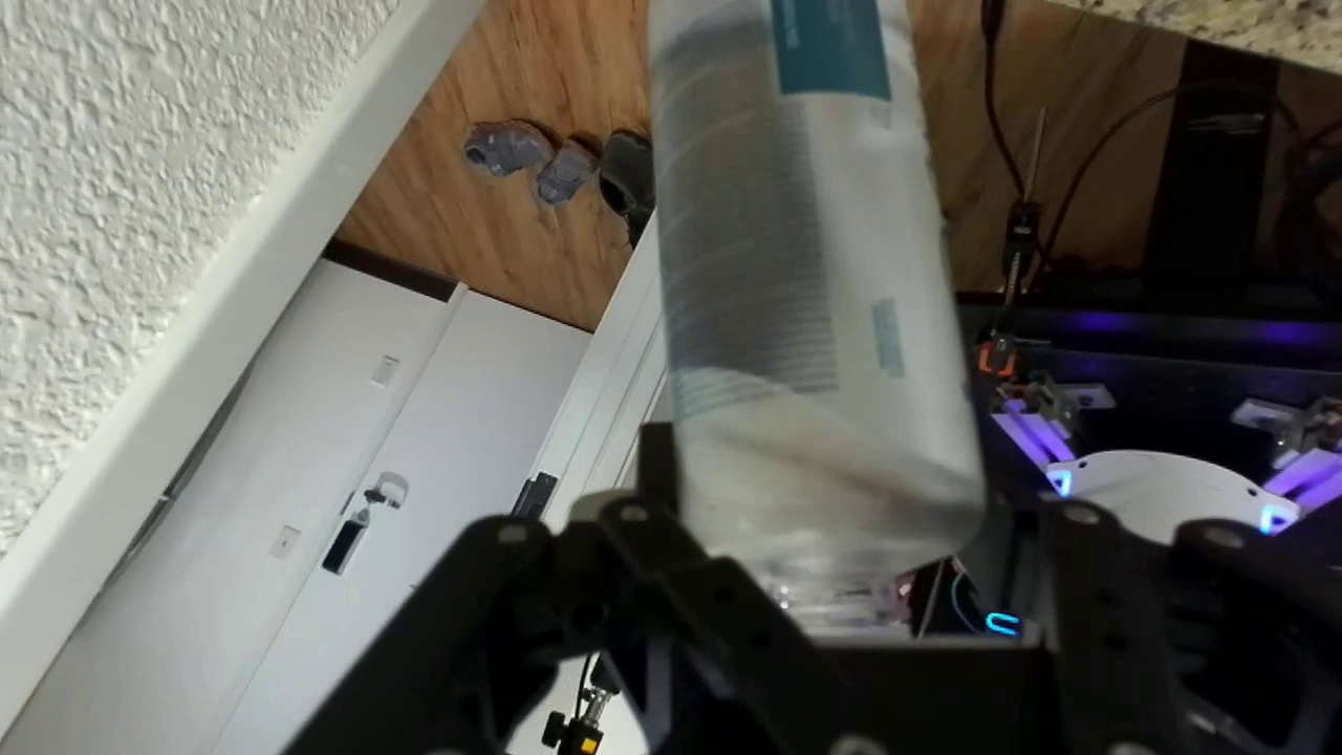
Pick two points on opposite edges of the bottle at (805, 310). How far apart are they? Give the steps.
Real size ~ 5.5 cm
Endpoints: (666, 323), (952, 297)
Size in pixels = sqrt((952 - 666)**2 + (323 - 297)**2) = 287 px
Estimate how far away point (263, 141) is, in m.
0.28
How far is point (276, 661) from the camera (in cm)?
258.8
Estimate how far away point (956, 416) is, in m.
0.14
